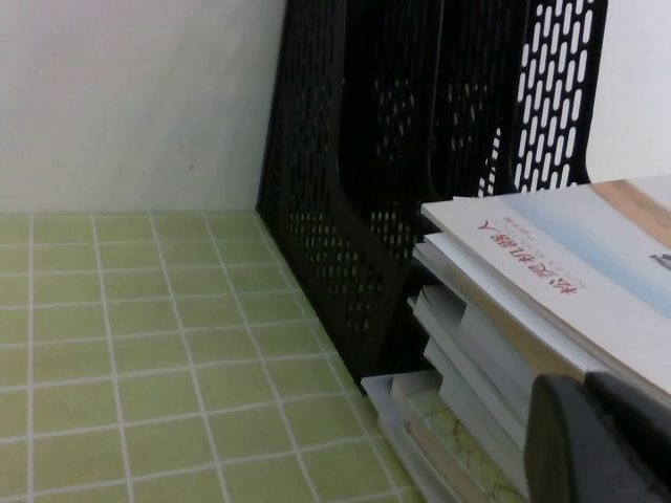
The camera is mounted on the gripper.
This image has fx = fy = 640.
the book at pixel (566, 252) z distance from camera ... 34 centimetres
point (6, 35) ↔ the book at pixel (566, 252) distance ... 45 centimetres
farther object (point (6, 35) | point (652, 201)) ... point (6, 35)
